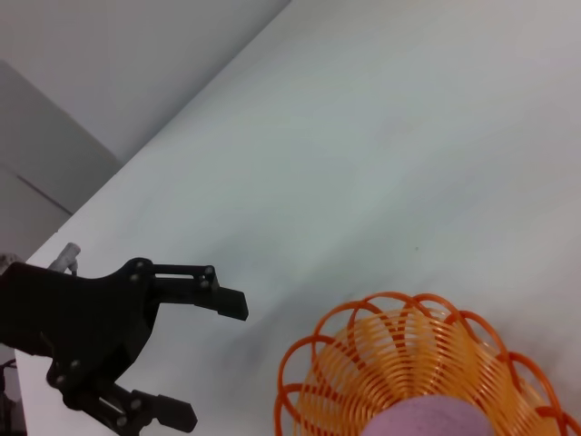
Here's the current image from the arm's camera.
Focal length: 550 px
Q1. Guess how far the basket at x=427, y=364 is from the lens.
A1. 28.9cm

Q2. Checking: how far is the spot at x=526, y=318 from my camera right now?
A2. 29.0cm

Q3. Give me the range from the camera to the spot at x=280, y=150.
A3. 50.4cm

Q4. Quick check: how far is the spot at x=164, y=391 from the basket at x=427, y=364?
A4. 20.4cm

